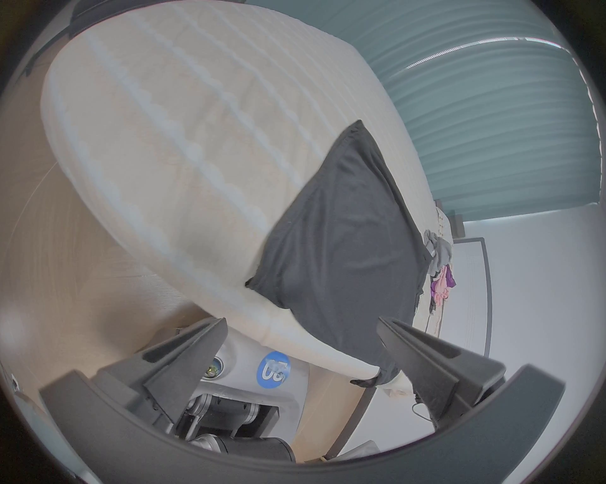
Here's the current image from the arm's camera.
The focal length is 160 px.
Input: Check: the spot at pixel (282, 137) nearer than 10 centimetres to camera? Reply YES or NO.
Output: NO
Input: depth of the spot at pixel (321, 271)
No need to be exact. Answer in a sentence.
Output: The spot at pixel (321, 271) is at a depth of 20 centimetres.
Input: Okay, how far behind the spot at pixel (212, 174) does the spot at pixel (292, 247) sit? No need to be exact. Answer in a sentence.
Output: The offset in depth of the spot at pixel (292, 247) relative to the spot at pixel (212, 174) is 5 centimetres.
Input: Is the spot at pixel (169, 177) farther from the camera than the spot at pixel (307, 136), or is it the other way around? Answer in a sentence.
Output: Comparing the spot at pixel (169, 177) with the spot at pixel (307, 136), the object at greater depth is the spot at pixel (307, 136).
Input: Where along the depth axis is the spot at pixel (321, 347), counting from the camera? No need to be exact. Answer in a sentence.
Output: In camera coordinates, the spot at pixel (321, 347) has a depth of 20 centimetres.
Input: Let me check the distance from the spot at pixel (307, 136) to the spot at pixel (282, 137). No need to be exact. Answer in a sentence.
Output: The distance from the spot at pixel (307, 136) to the spot at pixel (282, 137) is 5 centimetres.
